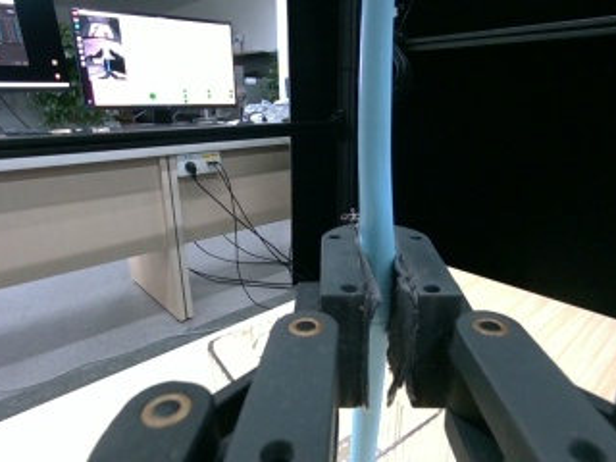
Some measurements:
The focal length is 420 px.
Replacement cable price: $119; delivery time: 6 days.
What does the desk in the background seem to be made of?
The desk seems to be made of wood or a wood-like board.
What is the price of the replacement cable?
$119
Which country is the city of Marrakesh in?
Marrakesh is in Morocco.
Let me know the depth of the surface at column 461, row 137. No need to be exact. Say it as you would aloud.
One hundred eighteen centimetres.
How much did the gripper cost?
Can't tell from the photo.
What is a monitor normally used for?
A monitor is normally used for displaying images and information from a computer.
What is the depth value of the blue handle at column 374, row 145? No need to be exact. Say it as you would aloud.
Nine centimetres.
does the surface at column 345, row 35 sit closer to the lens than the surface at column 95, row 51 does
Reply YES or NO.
YES.
